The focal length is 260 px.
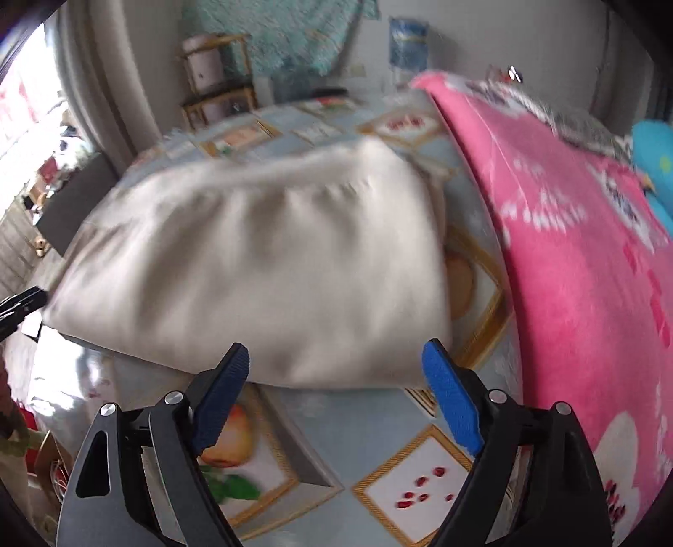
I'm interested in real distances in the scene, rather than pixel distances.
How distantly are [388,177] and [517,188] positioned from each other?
16.8 centimetres

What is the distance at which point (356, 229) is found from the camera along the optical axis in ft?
0.69

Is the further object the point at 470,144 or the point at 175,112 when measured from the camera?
the point at 175,112

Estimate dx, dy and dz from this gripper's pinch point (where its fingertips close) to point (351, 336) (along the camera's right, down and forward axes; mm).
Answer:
(9, -3, 18)

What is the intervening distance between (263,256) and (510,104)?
687mm

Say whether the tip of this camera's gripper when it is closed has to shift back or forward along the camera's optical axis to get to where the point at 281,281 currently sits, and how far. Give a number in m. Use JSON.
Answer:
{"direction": "forward", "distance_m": 0.060}

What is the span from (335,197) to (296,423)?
194 millimetres

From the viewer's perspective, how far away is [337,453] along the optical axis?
0.14m

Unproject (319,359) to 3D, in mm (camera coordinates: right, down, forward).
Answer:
(-8, 46, 142)

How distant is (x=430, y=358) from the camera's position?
10.1 cm

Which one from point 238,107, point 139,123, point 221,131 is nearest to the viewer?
point 221,131

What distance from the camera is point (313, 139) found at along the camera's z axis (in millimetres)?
363

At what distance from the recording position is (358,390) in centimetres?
15.8

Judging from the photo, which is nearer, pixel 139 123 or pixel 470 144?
pixel 470 144

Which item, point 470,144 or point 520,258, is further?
point 470,144

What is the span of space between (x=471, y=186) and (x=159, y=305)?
0.33 meters

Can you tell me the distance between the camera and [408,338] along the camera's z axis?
140 millimetres

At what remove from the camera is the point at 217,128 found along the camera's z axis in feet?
1.48

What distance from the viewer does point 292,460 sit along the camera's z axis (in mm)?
135

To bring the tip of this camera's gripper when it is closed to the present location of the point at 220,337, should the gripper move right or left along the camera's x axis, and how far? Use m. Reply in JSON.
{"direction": "left", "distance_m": 0.073}

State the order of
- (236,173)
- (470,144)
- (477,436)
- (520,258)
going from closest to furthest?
(477,436)
(520,258)
(236,173)
(470,144)

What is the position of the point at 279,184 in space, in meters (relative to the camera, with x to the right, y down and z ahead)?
(-0.054, -0.094, 0.244)

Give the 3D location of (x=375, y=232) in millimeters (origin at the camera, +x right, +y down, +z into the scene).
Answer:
(34, -38, 206)

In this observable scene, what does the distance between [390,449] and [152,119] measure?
1.82 m

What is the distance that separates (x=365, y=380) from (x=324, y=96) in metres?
1.63

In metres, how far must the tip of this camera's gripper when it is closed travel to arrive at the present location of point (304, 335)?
0.03

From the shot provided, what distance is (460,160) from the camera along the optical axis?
0.900ft
